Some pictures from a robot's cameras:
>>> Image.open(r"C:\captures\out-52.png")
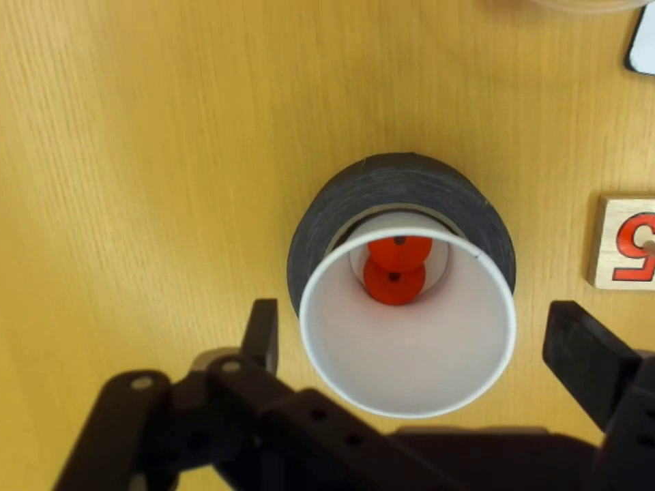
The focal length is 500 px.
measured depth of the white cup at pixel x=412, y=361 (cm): 25.1
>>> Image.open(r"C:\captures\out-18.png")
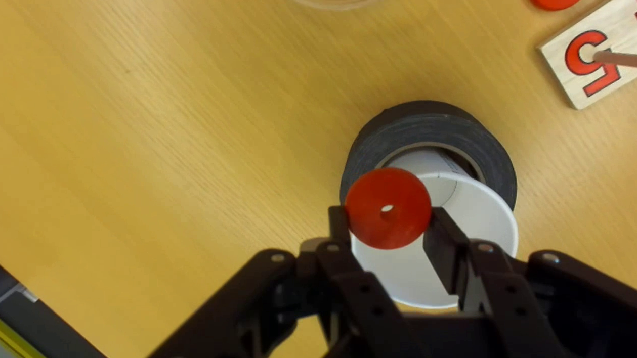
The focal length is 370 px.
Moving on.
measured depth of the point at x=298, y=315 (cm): 11.9
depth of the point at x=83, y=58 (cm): 31.8
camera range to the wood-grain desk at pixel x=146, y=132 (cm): 33.5
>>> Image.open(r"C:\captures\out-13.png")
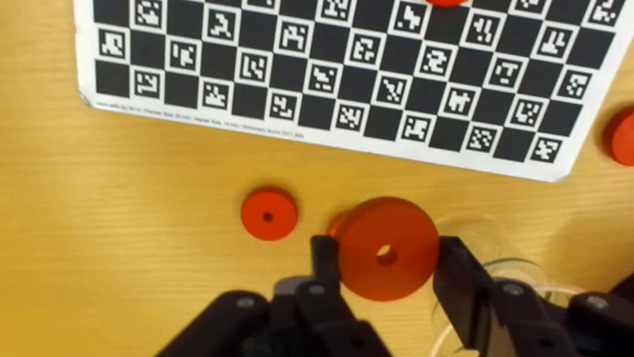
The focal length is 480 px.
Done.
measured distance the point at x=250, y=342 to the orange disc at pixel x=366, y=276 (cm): 6.6
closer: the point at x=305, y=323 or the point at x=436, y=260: point at x=305, y=323
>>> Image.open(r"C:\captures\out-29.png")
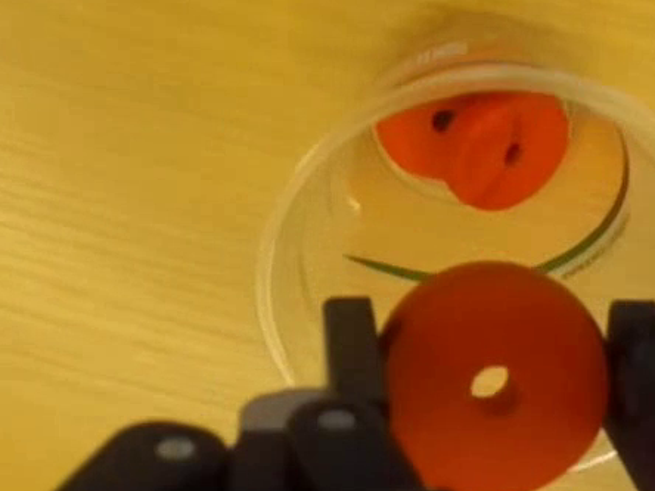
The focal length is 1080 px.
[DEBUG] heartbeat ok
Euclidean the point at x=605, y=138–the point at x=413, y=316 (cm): 16.6
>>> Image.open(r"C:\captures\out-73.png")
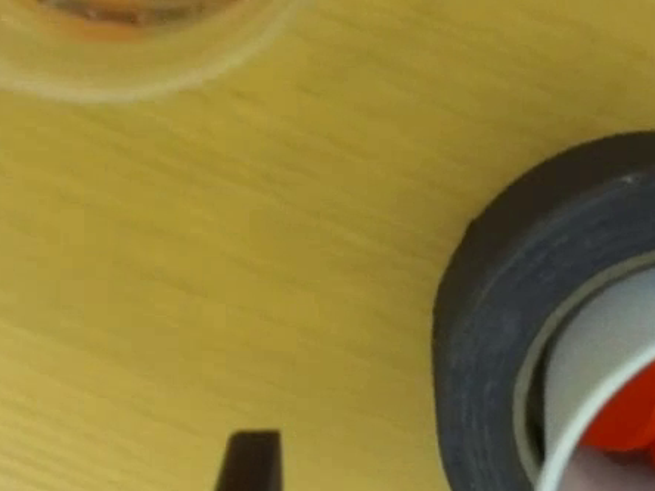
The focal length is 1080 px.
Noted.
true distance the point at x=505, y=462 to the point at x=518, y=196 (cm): 6.8
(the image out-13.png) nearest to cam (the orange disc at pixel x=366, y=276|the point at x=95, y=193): orange disc at pixel x=366, y=276
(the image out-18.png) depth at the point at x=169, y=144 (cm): 33.6
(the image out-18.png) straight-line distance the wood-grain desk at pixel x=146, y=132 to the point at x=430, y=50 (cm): 24.9
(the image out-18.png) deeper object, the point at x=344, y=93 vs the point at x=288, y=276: point at x=344, y=93
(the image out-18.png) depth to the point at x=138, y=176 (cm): 35.4
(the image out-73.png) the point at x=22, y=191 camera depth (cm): 30.5
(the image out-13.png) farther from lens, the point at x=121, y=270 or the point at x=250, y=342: point at x=121, y=270
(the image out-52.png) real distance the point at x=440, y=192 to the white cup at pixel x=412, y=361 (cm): 8.6
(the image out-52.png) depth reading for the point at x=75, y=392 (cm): 37.5
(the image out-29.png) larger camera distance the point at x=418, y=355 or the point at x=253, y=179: point at x=253, y=179
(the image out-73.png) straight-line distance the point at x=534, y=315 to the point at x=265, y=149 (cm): 9.0
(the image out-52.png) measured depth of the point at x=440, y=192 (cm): 25.2
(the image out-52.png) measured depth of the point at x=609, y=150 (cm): 28.3
